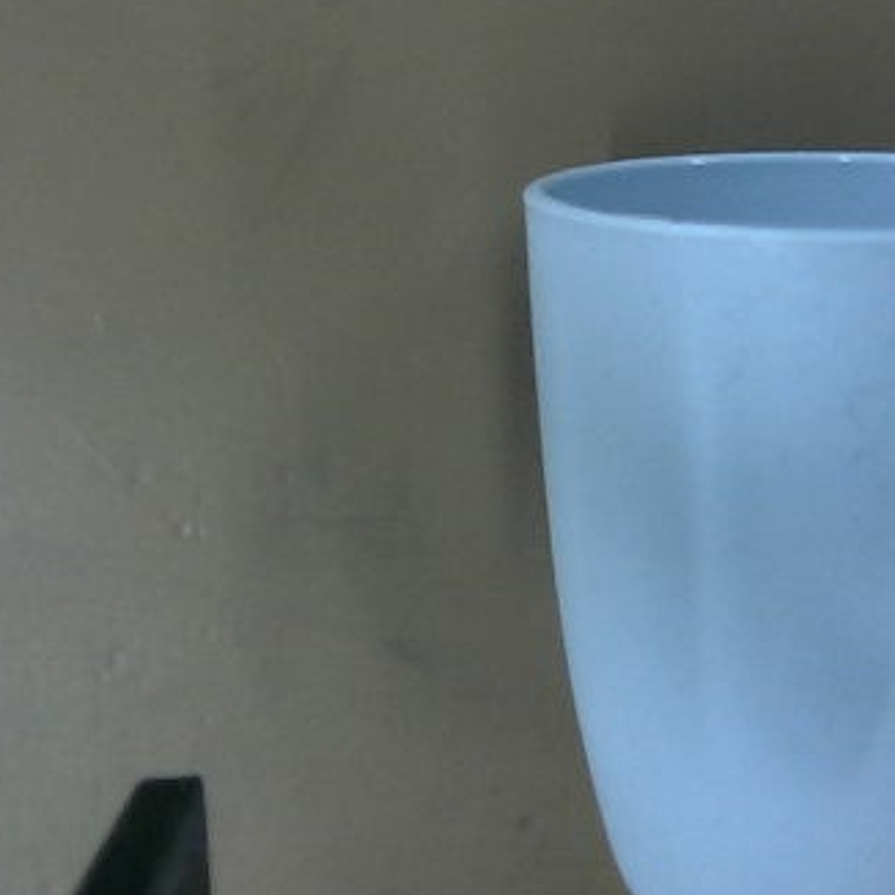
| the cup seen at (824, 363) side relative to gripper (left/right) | Right. |
